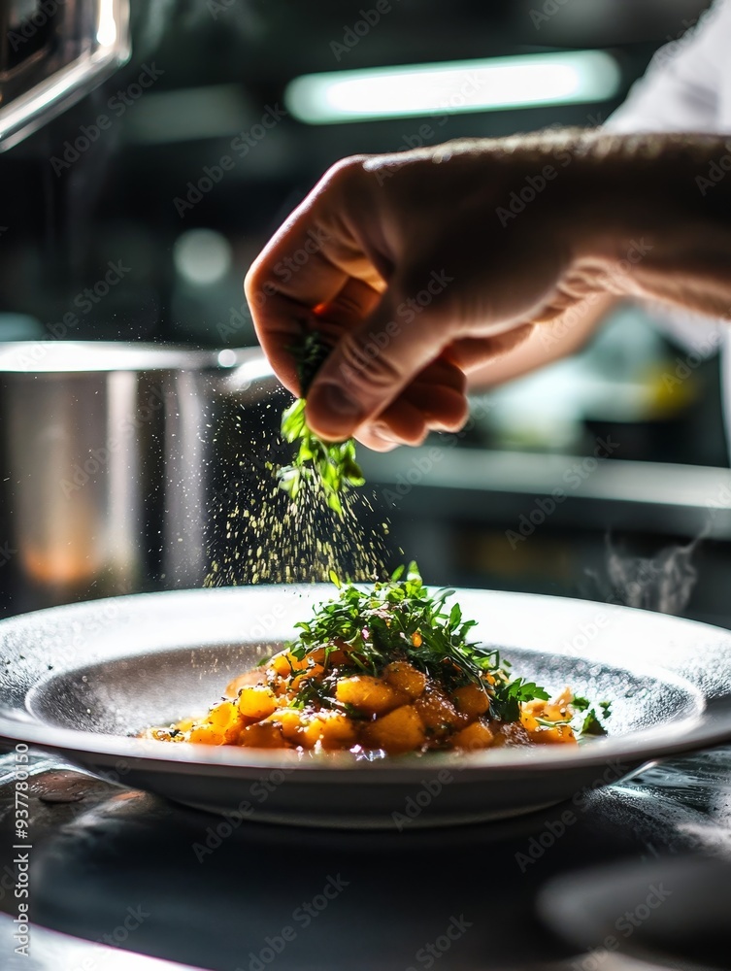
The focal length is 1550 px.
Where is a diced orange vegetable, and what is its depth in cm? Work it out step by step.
Location: (369, 694)
Edges: (336, 687), (407, 700)
Apparent size = √((407 − 336)² + (700 − 687)²) = 72 px
Actual size ≈ 2.6 cm
Distance = focal length × actual size ÷ apparent size = 1550 × 2.6 ÷ 72 = 56.0 cm
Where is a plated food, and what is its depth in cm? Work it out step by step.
Location: (388, 684)
Edges: (144, 734), (606, 703)
Apparent size = √((606 − 144)² + (734 − 703)²) = 463 px
Actual size ≈ 17.7 cm
Distance = focal length × actual size ÷ apparent size = 1550 × 17.7 ÷ 463 = 59.3 cm
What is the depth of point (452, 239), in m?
0.538
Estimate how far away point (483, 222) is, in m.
0.538
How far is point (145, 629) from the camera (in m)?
0.678
